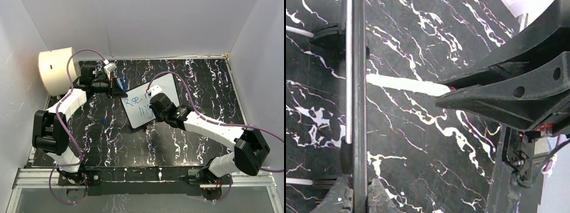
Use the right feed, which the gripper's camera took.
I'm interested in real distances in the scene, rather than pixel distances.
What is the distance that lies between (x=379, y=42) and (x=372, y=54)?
25mm

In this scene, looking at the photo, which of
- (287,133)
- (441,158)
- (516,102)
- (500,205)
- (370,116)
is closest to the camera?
(516,102)

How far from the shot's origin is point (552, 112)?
0.257 m

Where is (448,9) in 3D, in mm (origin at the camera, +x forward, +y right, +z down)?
(595, 31, -155)

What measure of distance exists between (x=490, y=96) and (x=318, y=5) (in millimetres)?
236

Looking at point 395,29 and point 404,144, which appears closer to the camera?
point 404,144

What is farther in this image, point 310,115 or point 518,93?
point 310,115

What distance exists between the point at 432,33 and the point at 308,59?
0.234 metres

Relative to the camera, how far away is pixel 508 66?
27.4 cm

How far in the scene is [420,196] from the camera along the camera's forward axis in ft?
1.343

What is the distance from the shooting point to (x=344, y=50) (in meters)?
0.384

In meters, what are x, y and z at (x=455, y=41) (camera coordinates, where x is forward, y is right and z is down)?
(0.579, 0.040, -0.102)

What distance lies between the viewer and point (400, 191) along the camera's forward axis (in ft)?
1.273

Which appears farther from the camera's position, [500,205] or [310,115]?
[500,205]

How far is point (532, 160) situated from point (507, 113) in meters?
0.347

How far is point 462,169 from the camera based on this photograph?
1.587 ft

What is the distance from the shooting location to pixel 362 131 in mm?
124

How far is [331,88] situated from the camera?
1.198ft

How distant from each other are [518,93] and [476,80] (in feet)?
0.158

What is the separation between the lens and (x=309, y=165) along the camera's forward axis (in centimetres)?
31.4

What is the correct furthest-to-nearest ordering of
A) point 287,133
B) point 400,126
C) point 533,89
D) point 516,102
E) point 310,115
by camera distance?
1. point 400,126
2. point 310,115
3. point 287,133
4. point 516,102
5. point 533,89

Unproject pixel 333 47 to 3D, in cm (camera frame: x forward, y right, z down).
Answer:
(37.6, -10.3, -6.5)

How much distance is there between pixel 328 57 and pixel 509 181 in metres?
0.345
